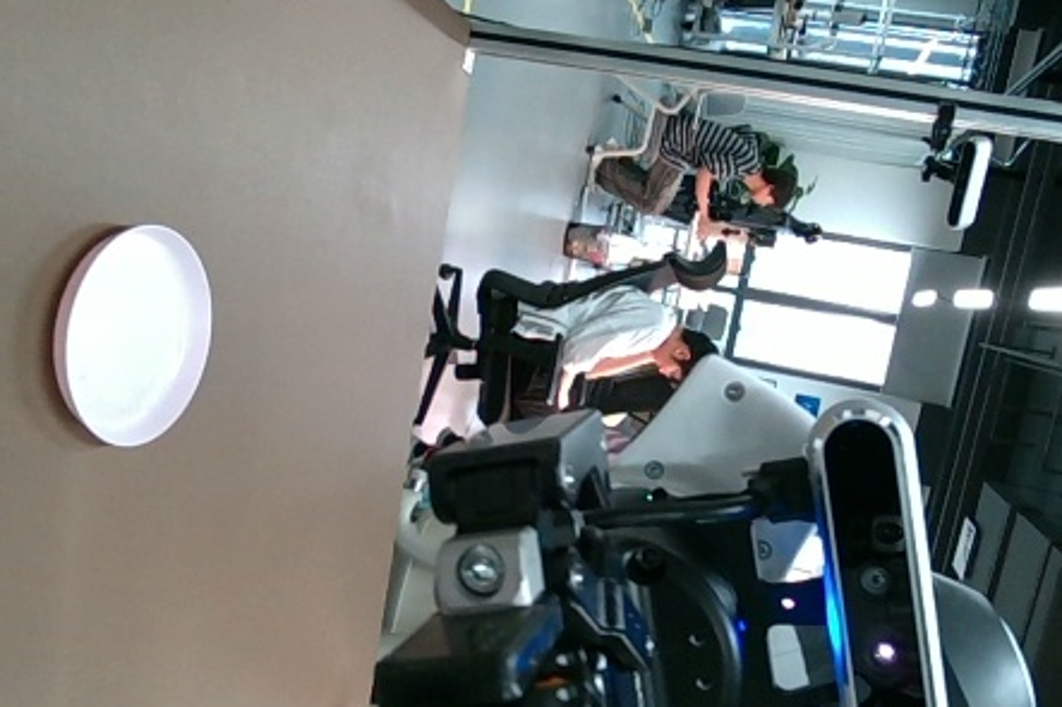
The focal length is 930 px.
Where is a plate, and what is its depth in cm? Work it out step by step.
Location: (133, 315)
Edges: (131, 228), (131, 444)
Apparent span = 444 - 228 = 216 px
Real span ≈ 17.8 cm
Depth = focal length · real span / apparent span = 930 · 17.8 / 216 = 76.6 cm
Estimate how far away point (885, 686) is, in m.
0.21
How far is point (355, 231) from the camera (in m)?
1.13
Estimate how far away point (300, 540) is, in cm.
115.9
